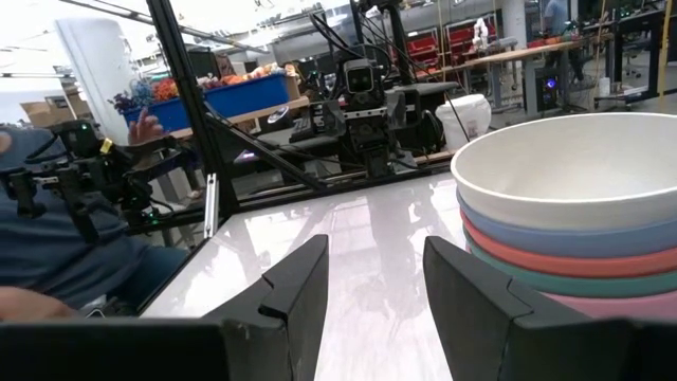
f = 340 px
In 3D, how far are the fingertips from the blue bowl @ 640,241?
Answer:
Roughly 155 millimeters.
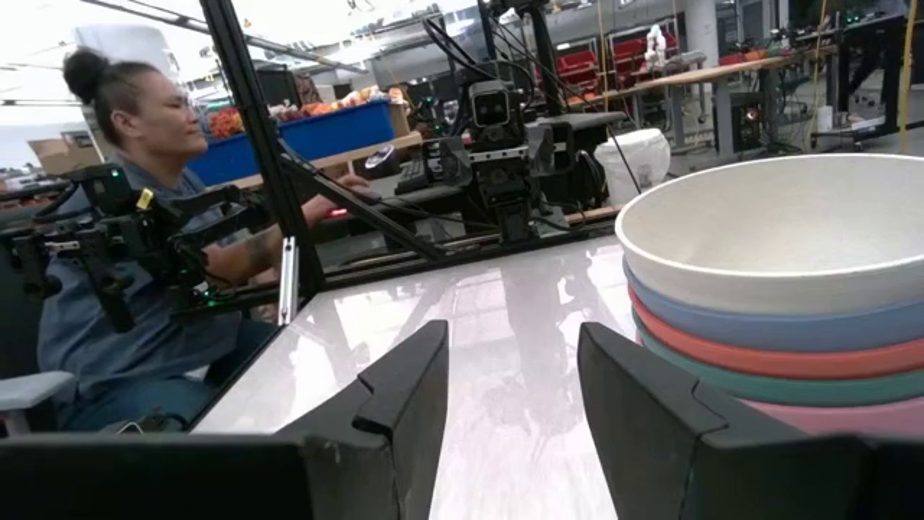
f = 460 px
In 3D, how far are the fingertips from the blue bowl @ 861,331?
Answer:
Roughly 153 millimeters.
